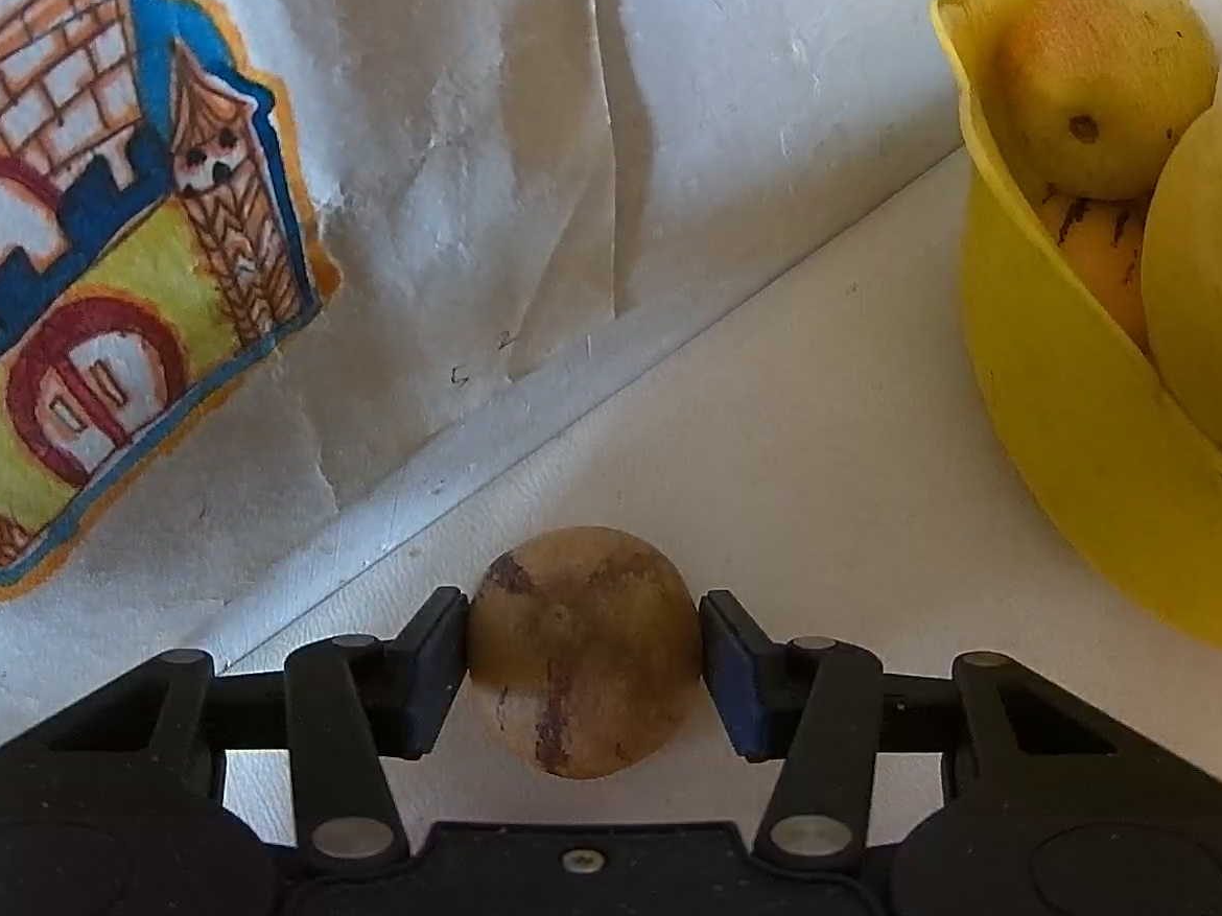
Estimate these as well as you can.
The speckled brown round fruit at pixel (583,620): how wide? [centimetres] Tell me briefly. Best guess: 4.0 centimeters.
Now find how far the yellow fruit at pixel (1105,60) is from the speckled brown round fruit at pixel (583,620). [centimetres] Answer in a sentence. I'd say 15.2 centimeters.
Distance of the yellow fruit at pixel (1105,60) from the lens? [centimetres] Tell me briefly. Roughly 12.1 centimeters.
